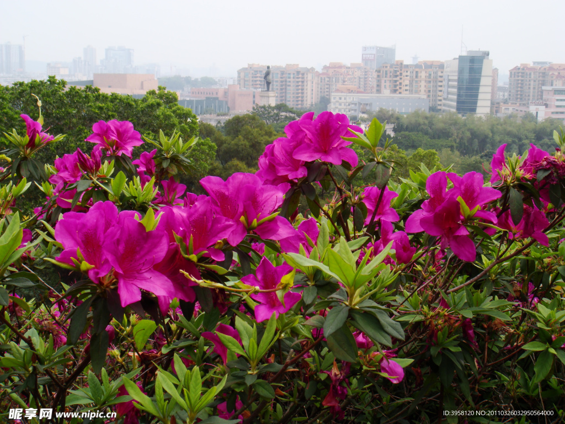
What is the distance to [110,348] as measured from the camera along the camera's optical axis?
0.82 metres

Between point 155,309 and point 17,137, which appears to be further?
point 17,137

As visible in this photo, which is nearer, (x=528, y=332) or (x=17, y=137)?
(x=528, y=332)

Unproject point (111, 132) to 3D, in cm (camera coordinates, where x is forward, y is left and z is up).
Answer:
(120, 48, 22)

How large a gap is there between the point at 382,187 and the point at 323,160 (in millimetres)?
126

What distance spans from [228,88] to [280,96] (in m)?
11.9

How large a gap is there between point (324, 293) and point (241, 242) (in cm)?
14

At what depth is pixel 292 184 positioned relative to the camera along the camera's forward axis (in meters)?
0.75

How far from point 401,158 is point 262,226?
14.6 meters

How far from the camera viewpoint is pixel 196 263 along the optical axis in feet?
1.69

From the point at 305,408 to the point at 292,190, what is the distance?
42cm

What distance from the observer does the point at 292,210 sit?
2.49ft

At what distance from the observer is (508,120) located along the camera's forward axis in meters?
34.7

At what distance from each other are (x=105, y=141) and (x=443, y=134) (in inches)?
1364

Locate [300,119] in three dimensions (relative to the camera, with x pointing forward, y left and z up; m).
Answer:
(0.76, -0.03, 0.16)

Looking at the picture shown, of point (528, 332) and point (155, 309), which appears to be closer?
point (155, 309)

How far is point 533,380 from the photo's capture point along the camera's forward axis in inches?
28.2

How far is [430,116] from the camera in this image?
36156 millimetres

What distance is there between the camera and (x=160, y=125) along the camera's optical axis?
10.5 m

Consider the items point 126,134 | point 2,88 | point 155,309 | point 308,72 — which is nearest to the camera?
point 155,309

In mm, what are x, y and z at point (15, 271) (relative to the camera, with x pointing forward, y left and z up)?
(663, 409, -91)

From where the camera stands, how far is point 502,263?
96 centimetres

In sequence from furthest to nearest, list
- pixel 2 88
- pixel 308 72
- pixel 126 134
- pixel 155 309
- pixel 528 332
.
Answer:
pixel 308 72 → pixel 2 88 → pixel 126 134 → pixel 528 332 → pixel 155 309
